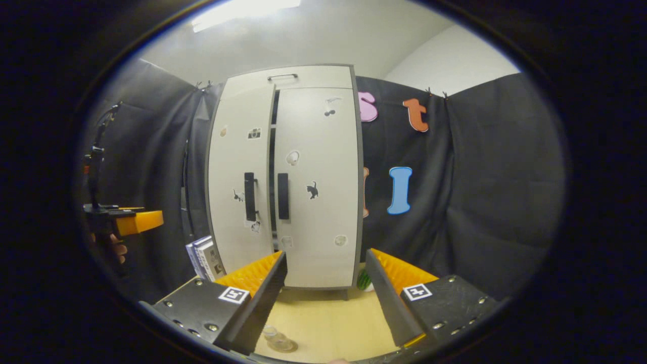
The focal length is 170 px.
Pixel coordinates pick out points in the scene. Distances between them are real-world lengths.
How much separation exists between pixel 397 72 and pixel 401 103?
4.498 ft

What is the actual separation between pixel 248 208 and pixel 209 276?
526 mm

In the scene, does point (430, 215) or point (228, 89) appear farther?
point (430, 215)

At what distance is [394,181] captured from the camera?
0.882 meters

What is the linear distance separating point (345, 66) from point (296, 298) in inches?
44.72

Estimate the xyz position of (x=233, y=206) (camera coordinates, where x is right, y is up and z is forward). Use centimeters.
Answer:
(-29.6, -7.5, 46.9)

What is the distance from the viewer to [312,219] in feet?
1.556

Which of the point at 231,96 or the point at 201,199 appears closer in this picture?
the point at 231,96

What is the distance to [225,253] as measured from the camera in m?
0.472

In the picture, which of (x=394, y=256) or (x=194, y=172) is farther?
(x=394, y=256)

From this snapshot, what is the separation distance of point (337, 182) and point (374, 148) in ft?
1.688

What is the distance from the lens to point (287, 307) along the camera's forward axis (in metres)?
0.486

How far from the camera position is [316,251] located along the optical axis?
480 mm

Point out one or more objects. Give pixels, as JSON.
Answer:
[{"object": "bottle", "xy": [277, 339]}, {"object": "wooden tabletop", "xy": [323, 323]}]

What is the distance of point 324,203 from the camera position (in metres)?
0.474

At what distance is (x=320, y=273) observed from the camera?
19.06 inches

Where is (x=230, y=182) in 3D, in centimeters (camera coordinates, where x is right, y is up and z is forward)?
(-30.5, 1.2, 46.7)

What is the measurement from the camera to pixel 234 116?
0.462 m
